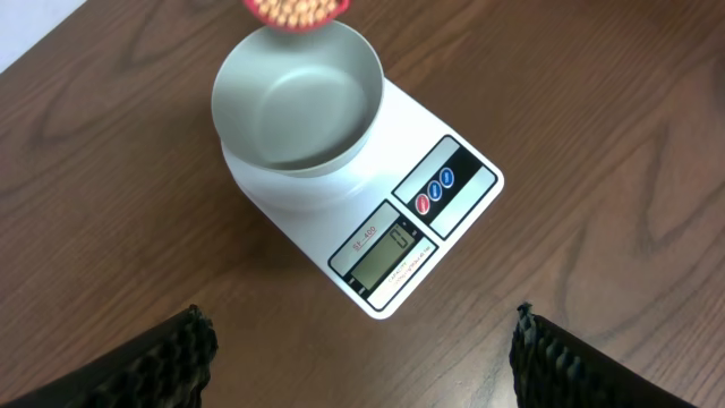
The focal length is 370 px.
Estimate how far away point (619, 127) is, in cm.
30.7
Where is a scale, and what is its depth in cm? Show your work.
Pixel: (376, 217)
Endpoints: (294, 243), (419, 104)
Size in pixels = √((419 − 294)² + (243 − 104)²) = 187 px
Physical size ≈ 15.2 cm
Distance = focal length × physical size / size in pixels = 370 × 15.2 / 187 = 30.1 cm
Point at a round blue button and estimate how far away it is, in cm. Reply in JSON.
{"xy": [434, 187], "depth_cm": 29.0}
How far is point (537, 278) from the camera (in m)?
0.282
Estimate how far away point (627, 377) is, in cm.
6.3
